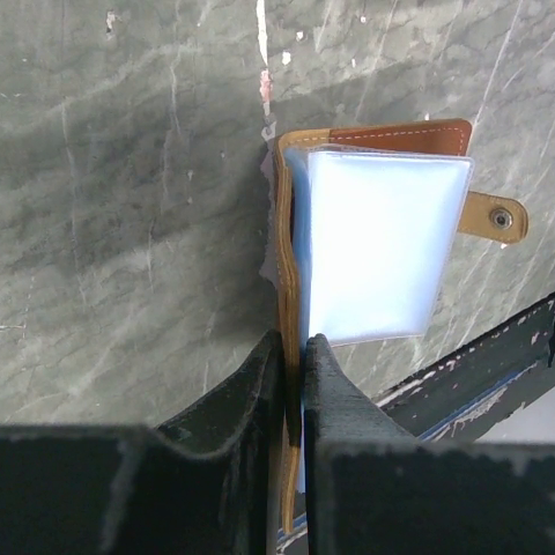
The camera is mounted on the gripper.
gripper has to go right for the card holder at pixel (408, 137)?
yes
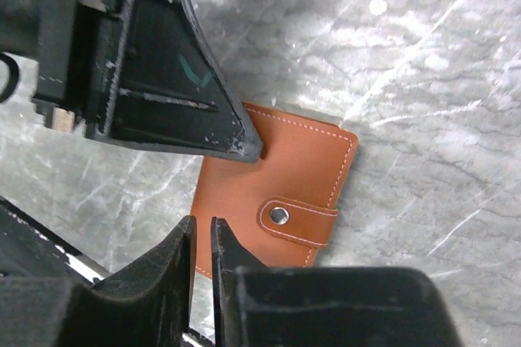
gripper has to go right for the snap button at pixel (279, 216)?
yes
